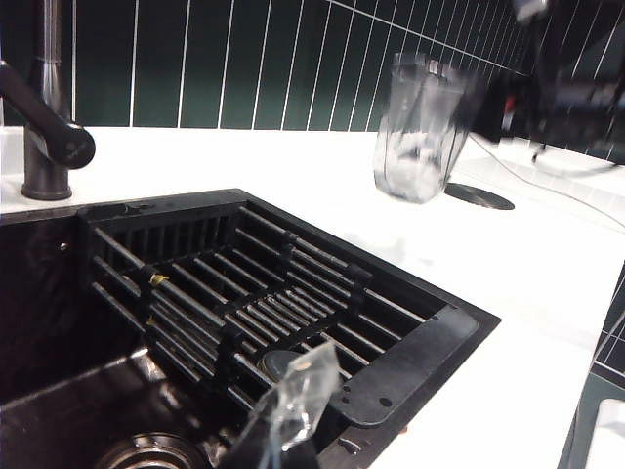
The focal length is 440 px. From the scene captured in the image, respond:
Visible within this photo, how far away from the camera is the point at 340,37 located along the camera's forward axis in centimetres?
88.4

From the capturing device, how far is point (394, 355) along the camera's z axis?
0.34 meters

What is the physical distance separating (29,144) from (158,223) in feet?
0.48

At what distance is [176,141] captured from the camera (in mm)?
665

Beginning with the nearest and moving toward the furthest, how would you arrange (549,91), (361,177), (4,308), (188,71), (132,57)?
(549,91), (4,308), (132,57), (188,71), (361,177)

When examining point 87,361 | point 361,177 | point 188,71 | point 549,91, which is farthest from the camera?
point 361,177

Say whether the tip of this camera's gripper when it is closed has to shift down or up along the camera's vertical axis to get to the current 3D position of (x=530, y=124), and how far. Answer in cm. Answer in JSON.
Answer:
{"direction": "up", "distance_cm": 13.0}

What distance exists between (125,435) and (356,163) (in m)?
0.71

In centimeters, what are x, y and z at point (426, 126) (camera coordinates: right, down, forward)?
(8.2, -8.5, 34.4)

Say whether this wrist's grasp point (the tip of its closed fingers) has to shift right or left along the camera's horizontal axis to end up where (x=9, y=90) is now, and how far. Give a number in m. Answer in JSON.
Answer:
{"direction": "left", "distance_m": 0.248}

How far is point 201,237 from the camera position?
0.56m

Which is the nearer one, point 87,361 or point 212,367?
point 212,367

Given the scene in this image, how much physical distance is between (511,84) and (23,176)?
0.52 meters

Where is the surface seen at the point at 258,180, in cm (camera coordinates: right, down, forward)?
(-10.2, -9.0, 72.1)

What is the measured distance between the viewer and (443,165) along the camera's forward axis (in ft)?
1.20

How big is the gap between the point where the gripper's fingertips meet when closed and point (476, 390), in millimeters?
284

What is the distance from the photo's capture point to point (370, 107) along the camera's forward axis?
3.485 ft

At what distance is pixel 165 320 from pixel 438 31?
1.09 metres

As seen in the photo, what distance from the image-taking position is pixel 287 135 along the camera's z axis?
85.8 cm

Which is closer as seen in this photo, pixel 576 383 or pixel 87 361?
pixel 576 383

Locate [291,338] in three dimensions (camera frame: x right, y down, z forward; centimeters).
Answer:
(-3.0, 10.5, 45.1)

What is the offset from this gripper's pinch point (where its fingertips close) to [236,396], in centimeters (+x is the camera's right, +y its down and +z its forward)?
(-5.6, 8.7, 25.2)

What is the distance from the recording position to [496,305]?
1.575 ft

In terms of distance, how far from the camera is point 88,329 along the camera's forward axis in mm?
505

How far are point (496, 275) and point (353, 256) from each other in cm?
19.2

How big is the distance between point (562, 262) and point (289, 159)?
0.51 metres

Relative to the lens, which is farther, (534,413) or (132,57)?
(132,57)
